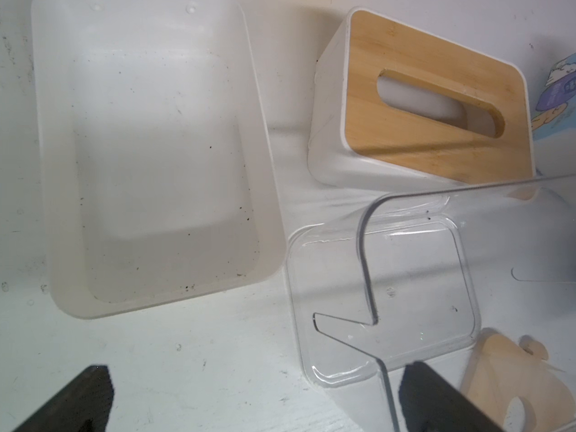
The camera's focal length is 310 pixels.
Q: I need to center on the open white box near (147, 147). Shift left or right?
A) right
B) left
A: B) left
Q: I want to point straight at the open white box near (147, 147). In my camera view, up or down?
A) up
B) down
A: A) up
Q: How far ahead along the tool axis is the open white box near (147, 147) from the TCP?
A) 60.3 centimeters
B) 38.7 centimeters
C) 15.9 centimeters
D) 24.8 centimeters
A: C) 15.9 centimeters
